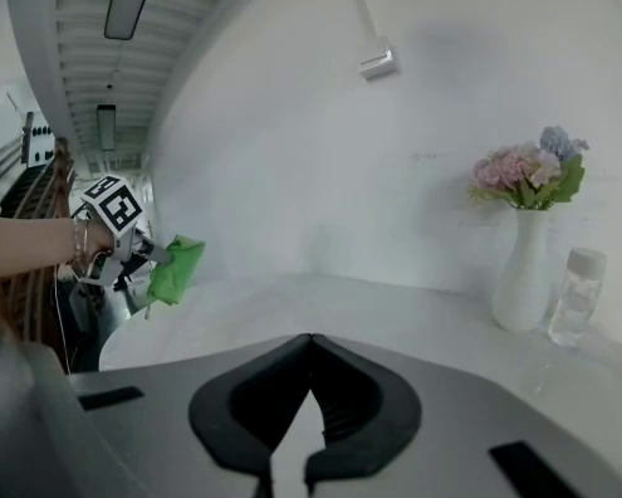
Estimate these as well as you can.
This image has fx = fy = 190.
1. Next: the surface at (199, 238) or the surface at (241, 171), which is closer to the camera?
surface at (241, 171)
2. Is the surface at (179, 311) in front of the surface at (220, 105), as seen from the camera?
Yes
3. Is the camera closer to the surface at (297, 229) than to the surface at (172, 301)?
No
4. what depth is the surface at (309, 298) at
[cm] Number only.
47.5
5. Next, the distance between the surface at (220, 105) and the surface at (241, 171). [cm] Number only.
43.2
